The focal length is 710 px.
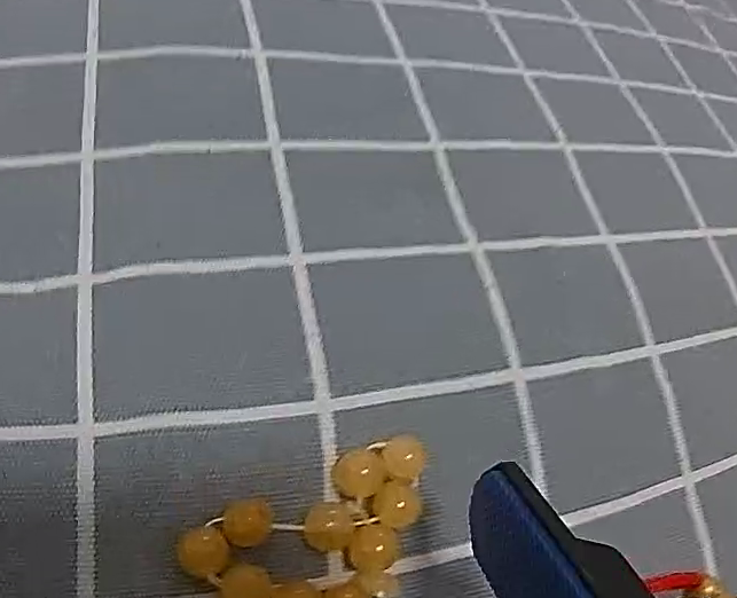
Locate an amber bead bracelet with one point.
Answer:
[312,544]

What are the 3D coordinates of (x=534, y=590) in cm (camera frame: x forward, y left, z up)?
(9.6, -2.6, -4.2)

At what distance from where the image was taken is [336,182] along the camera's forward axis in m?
0.18

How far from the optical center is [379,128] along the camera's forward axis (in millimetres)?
200

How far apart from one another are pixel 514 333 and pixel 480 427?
2.8cm

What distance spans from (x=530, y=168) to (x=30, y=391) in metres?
0.15

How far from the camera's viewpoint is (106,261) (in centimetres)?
15.0

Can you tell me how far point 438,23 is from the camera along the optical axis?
242 mm

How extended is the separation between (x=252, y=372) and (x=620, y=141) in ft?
0.53

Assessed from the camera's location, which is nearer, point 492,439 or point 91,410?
point 91,410

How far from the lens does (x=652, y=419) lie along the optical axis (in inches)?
6.87

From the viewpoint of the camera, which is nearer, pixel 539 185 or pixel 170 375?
pixel 170 375

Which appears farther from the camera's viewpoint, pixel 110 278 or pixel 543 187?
pixel 543 187

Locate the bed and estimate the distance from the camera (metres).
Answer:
[77, 52], 0.182 metres

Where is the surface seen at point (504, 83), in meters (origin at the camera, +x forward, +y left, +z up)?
(0.232, -0.049, 0.072)

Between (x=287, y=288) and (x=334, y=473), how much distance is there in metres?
0.04

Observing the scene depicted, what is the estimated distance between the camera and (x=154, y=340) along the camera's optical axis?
144 mm

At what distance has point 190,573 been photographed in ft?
0.40

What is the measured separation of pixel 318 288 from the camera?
0.16 metres
